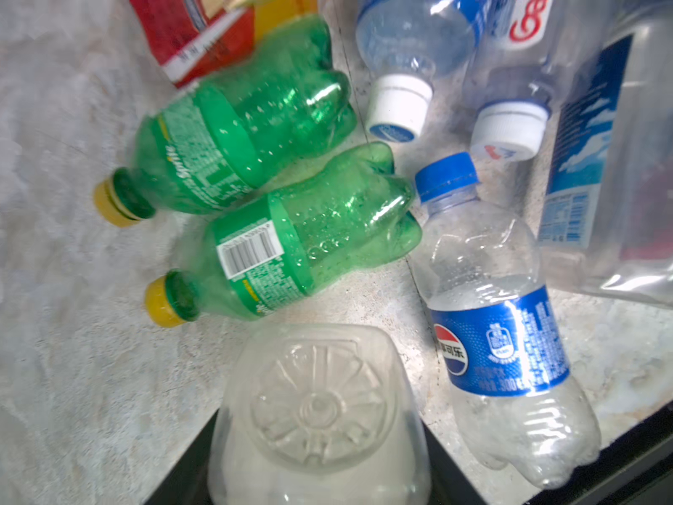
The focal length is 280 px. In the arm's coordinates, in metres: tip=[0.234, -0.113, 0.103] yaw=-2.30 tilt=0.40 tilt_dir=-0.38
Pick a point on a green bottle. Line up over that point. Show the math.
Green bottle: at (268, 112)
Going straight down, the gripper lands at: (330, 322)
Error right in the image ≈ -0.027 m
Error up in the image ≈ 0.113 m
Image right, in the arm's axes = (cos(yaw), sin(yaw)) = (cos(-2.30), sin(-2.30)) = (-0.666, -0.746)
Image up, in the arm's axes = (-sin(yaw), cos(yaw)) = (0.746, -0.666)
Move = error right × image right + error up × image up = -0.027 × (-0.666, -0.746) + 0.113 × (0.746, -0.666) = (0.102, -0.055) m
Goal = tip + move = (0.234, -0.113) + (0.102, -0.055) = (0.336, -0.168) m
Distance to move = √(0.102² + (-0.055)²) = 0.116 m
Lined up before moving (within 0.02 m)? 0.116 ≥ 0.02, so no
